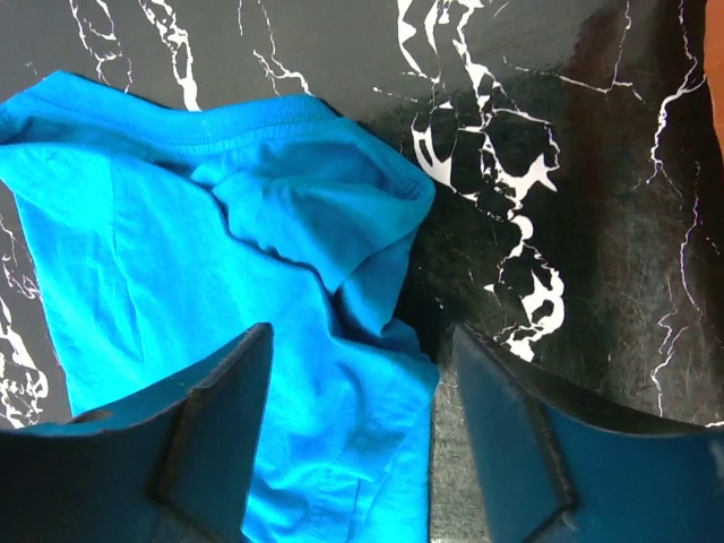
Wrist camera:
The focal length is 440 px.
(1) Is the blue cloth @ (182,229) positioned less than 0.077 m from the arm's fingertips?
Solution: No
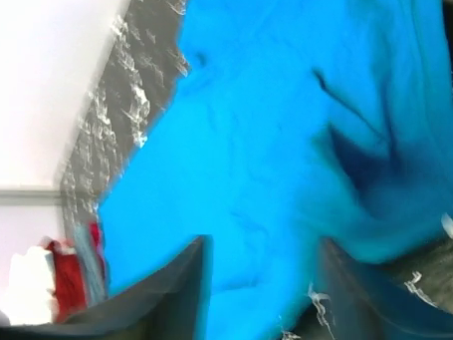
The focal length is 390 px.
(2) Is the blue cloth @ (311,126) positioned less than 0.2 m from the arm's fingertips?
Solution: Yes
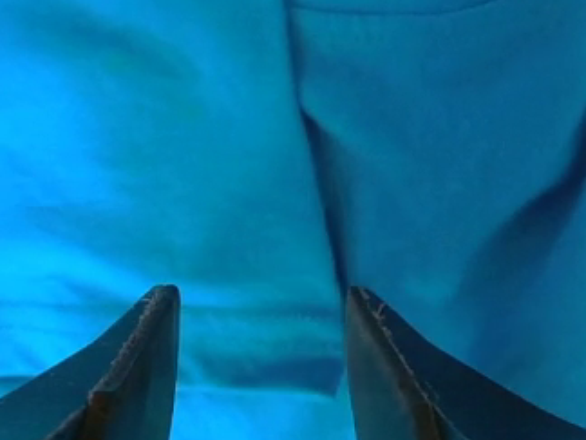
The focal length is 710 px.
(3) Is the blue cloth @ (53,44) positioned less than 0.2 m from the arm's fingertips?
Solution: Yes
